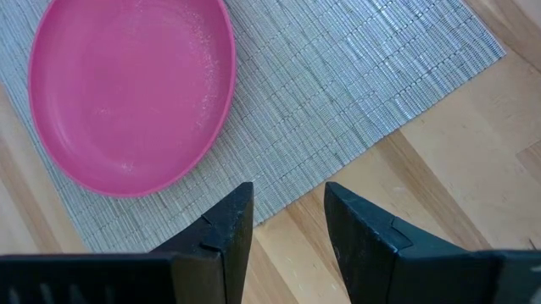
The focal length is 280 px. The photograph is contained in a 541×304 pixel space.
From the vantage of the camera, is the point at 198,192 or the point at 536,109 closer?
the point at 536,109

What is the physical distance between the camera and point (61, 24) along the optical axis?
240mm

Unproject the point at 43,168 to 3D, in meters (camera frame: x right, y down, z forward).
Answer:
(-0.226, 0.017, 0.271)

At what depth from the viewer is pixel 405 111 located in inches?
7.24

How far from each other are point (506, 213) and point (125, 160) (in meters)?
0.280

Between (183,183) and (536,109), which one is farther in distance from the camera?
(183,183)

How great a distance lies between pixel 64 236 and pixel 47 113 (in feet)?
0.391

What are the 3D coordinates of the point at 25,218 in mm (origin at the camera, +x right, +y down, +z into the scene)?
(-250, 68, 278)

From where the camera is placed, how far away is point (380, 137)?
0.188 m

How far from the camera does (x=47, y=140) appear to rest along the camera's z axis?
0.775 feet

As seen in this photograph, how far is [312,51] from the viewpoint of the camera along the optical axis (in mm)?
199

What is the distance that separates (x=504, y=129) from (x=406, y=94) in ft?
0.201

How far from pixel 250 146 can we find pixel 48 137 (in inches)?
7.11

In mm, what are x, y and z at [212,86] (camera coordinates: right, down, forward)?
(-46, -51, 216)

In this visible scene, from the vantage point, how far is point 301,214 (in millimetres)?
204

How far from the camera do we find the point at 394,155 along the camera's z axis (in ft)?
0.612

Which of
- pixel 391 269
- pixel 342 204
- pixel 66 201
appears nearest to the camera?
pixel 391 269

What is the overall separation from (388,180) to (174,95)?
177 millimetres

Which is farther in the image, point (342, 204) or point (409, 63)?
point (409, 63)

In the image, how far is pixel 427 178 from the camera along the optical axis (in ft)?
0.596

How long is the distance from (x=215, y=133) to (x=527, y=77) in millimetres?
200

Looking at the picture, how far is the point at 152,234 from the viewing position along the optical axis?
0.237 m

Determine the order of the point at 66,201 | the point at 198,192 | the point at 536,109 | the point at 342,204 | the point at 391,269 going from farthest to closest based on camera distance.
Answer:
the point at 66,201
the point at 198,192
the point at 536,109
the point at 342,204
the point at 391,269
